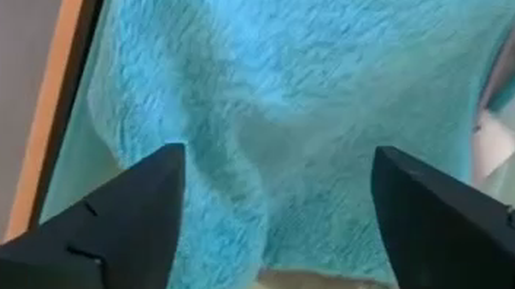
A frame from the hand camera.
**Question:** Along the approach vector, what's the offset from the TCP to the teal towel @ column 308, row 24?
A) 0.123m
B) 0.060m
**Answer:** B

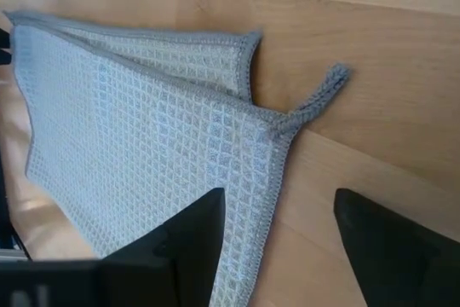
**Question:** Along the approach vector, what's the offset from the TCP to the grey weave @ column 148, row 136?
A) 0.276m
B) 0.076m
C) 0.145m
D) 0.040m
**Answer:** B

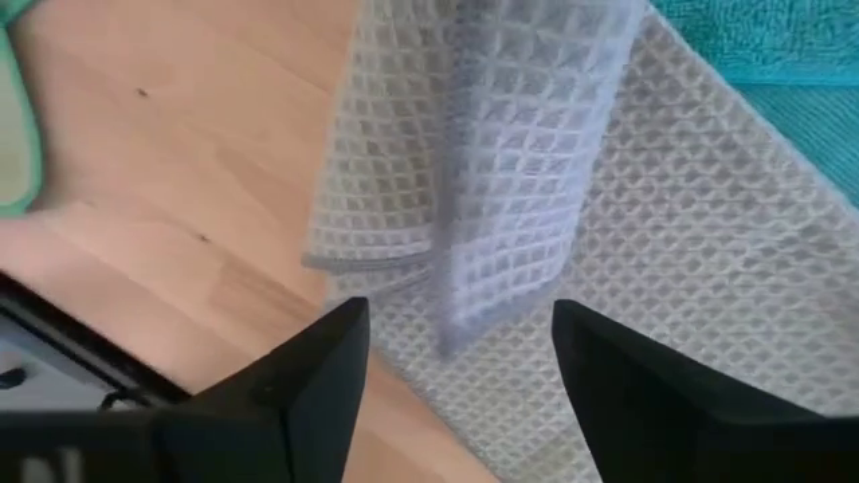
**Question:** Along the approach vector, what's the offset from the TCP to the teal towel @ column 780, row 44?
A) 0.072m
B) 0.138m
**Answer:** A

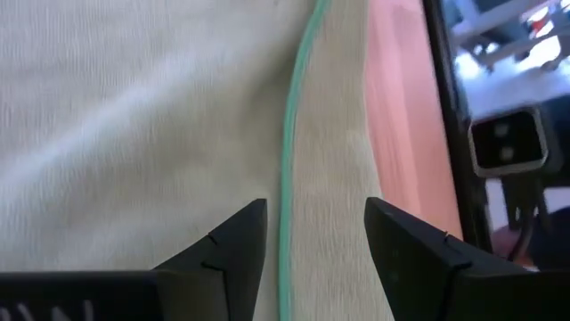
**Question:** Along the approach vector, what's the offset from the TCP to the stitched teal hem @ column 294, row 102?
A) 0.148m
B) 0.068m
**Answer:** B

